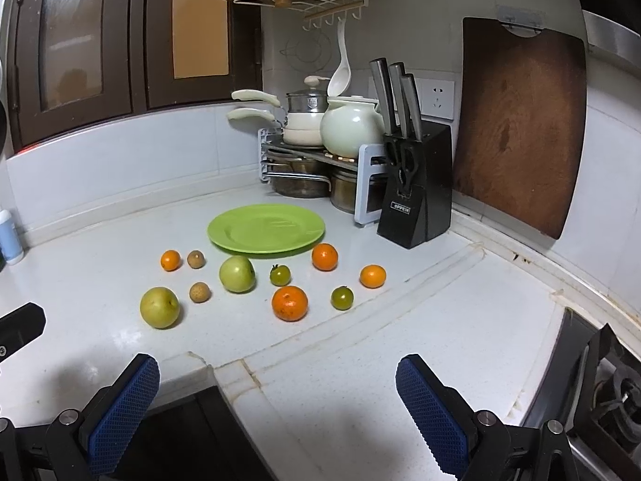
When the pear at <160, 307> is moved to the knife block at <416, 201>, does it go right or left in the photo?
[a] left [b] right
b
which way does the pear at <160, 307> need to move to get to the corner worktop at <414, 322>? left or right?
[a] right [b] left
a
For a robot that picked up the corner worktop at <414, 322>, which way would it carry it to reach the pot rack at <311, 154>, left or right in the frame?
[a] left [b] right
a
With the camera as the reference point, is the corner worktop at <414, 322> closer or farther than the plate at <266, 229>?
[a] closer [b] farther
a
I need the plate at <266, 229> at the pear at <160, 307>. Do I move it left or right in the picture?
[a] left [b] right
a
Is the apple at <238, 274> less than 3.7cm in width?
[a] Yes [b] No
b
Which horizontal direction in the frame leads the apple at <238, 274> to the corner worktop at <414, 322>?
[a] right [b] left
a
